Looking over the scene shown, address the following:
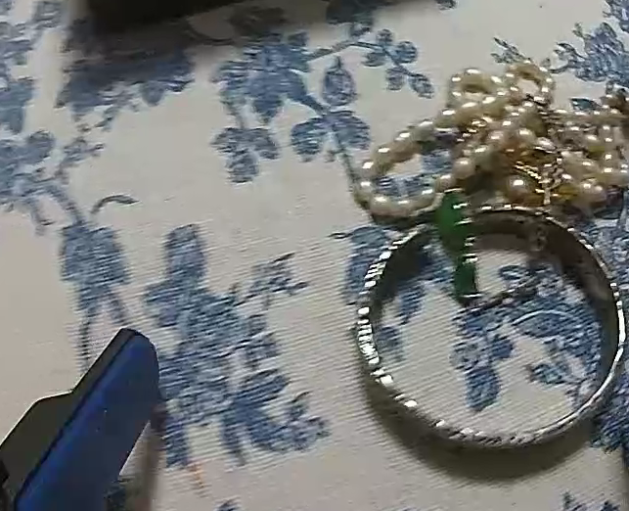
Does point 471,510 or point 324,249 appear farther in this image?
point 324,249

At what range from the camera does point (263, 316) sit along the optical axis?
13.9cm

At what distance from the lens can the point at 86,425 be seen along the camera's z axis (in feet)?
0.303

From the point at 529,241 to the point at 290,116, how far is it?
0.244 ft

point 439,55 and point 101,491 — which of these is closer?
point 101,491

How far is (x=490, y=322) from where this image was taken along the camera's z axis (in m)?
0.136

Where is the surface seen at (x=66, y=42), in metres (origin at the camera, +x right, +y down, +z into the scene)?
(-0.088, -0.069, 0.186)

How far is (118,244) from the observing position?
0.149 m

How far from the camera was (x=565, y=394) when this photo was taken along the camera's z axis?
0.127m

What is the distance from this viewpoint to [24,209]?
0.154 m

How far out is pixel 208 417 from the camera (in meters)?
0.128

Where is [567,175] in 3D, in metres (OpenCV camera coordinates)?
(0.066, -0.020, 0.147)

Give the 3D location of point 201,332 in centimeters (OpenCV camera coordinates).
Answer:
(-2.6, 1.8, 13.7)

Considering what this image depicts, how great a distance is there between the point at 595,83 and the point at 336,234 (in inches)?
3.95

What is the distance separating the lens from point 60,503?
0.080 m

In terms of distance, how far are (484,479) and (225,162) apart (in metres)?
0.102

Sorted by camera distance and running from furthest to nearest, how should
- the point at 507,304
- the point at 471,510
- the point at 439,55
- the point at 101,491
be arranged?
the point at 439,55
the point at 507,304
the point at 471,510
the point at 101,491

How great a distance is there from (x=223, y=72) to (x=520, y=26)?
0.101 m

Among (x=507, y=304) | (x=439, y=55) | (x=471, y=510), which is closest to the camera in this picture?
(x=471, y=510)

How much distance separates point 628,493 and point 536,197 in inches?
3.09

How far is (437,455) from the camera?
122mm

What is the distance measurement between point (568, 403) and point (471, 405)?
0.075ft

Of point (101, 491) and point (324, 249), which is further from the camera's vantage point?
point (324, 249)
